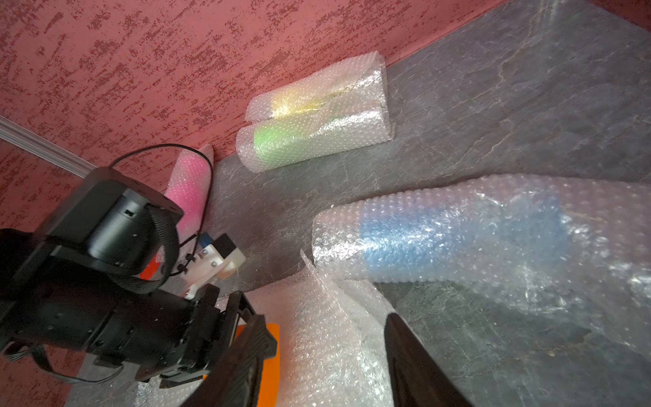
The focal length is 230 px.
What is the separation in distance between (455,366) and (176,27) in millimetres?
656

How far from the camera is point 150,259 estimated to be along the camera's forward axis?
0.189 metres

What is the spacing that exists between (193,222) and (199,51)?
1.120ft

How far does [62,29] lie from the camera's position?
0.417 meters

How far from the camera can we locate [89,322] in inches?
6.53

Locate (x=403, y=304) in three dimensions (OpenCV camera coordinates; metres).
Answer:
(0.092, 0.111, 0.275)

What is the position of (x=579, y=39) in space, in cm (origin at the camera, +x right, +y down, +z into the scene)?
(35.8, -21.6, 32.4)

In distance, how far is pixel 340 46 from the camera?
48.4 cm

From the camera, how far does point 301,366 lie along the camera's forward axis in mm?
293

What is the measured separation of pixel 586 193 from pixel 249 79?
0.571 metres

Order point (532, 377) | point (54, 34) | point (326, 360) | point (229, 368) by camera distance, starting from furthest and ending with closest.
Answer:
point (54, 34) > point (326, 360) > point (532, 377) > point (229, 368)

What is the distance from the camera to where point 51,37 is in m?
0.426

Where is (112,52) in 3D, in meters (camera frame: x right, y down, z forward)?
(-0.439, -0.289, 0.454)

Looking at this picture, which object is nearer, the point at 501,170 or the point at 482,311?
the point at 482,311

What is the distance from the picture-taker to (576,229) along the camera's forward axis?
176 millimetres

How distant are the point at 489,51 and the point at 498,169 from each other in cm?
22.8

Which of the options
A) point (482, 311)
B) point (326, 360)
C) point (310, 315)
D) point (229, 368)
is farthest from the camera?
point (310, 315)

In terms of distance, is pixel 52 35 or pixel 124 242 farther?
pixel 52 35

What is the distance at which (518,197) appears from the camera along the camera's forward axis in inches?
7.85

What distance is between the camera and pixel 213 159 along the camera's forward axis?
2.307 ft

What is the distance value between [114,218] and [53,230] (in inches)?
1.26

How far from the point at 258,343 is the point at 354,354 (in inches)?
8.90

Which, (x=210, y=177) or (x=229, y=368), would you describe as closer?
(x=229, y=368)
